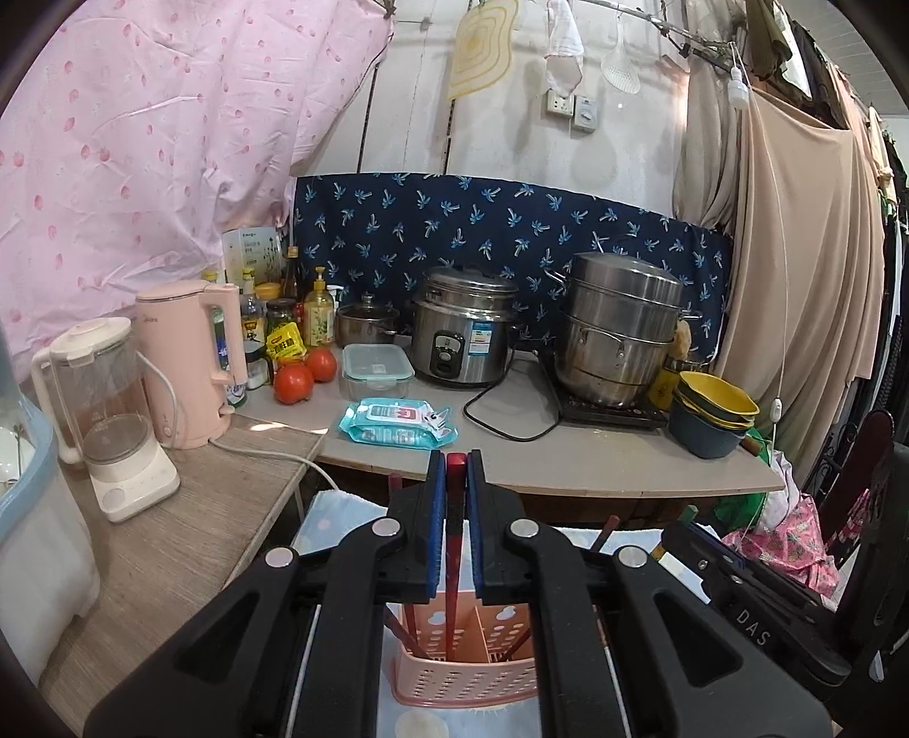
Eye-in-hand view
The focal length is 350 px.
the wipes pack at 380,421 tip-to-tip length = 20.0 cm
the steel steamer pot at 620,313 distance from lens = 65.1 cm
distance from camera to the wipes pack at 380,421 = 58.0 cm
